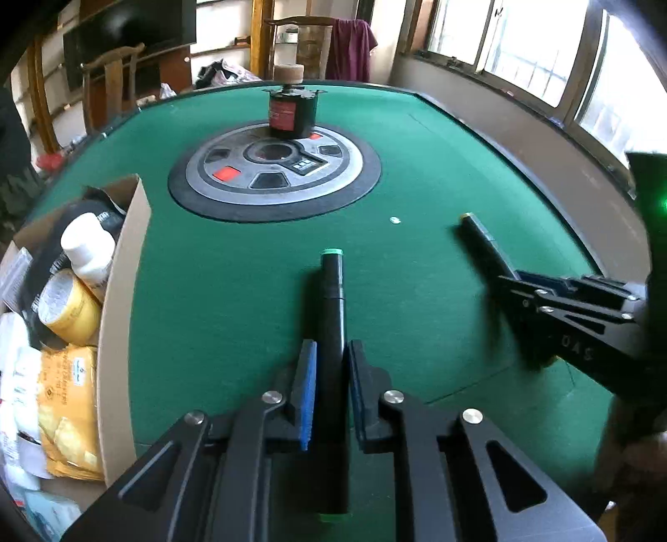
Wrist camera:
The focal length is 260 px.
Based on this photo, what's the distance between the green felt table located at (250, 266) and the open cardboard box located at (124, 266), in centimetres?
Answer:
8.4 cm.
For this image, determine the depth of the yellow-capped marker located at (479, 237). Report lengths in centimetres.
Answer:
19.0 cm.
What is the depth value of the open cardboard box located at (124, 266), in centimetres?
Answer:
11.9 cm.
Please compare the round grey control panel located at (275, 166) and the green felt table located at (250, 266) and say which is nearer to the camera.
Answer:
The green felt table.
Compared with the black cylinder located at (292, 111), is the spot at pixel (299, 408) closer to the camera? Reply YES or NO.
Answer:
YES.
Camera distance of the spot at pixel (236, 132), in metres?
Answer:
0.275 m.
